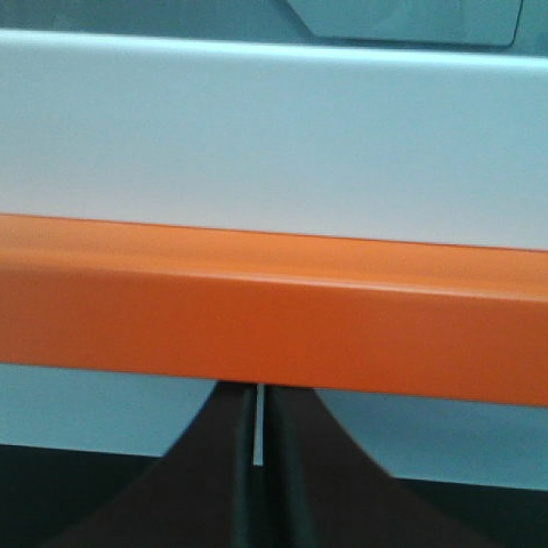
Q1. How far is the orange bar from my fingertips? Roughly is fine.
A1. Distance is 5 cm.

